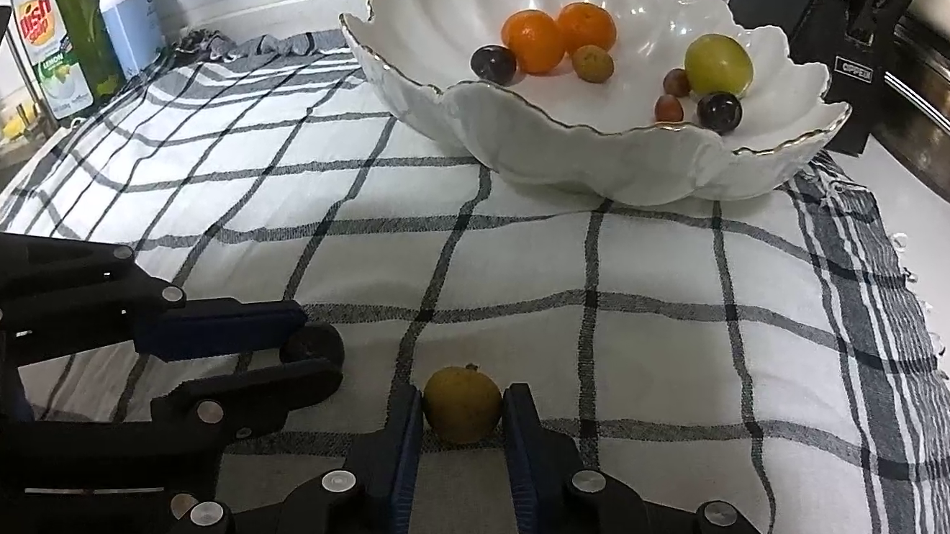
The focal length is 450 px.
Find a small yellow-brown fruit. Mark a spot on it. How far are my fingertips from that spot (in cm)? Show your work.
Where the fingertips would meet: at (465, 399), depth: about 12.9 cm
Small yellow-brown fruit: at (461, 404), depth: about 11.7 cm
Forward = object depth - fingertip depth = 11.7 - 12.9 = -1.2 cm
Right of the fingertips: about -0.1 cm
Down from the fingertips: about -0.2 cm
Total distance = sqrt(forward^2 + right^2 + down^2) = sqrt((-1.2)^2 + (-0.1)^2 + (-0.2)^2) = 1.2 cm
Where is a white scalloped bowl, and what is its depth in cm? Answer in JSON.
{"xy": [599, 163], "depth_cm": 14.6}
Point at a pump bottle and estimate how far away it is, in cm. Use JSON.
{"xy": [124, 12], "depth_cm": 29.2}
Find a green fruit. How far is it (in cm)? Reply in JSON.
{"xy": [718, 63], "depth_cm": 21.8}
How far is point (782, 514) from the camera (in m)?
0.101
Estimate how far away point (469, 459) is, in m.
0.125
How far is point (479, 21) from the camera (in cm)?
29.6
